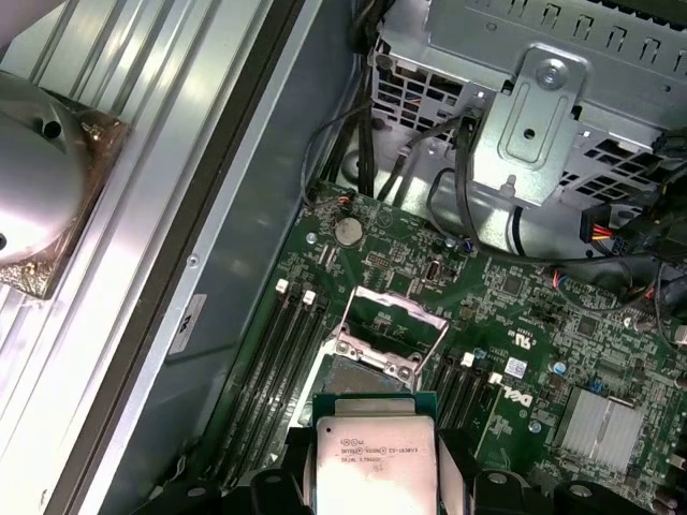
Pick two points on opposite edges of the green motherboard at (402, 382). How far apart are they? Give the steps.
Physical size ≈ 29.9 cm
Opposite edges: (251, 323), (658, 484)
Size in the image = √((658 - 251)² + (484 - 323)²) = 438 px
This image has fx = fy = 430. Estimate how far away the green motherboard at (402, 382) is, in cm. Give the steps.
Depth = focal length × physical size / size in the image = 430 × 29.9 / 438 = 29.4 cm
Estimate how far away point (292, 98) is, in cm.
21.4
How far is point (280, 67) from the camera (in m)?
0.169
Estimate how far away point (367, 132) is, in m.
0.323
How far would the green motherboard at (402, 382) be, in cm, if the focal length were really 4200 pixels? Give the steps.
Depth = focal length × physical size / size in the image = 4200 × 29.9 / 438 = 286.7 cm
